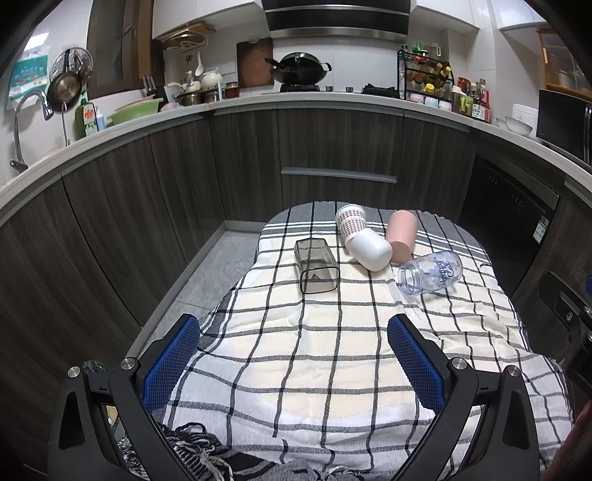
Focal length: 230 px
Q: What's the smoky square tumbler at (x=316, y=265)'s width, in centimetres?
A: about 6.6 cm
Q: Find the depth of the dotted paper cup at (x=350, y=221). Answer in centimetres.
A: about 47.0 cm
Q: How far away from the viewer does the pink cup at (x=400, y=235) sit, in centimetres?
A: about 42.2 cm
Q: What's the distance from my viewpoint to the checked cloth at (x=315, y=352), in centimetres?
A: about 29.7 cm
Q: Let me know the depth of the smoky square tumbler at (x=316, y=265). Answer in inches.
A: about 14.5 in
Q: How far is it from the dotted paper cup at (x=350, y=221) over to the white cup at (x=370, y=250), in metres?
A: about 0.092 m
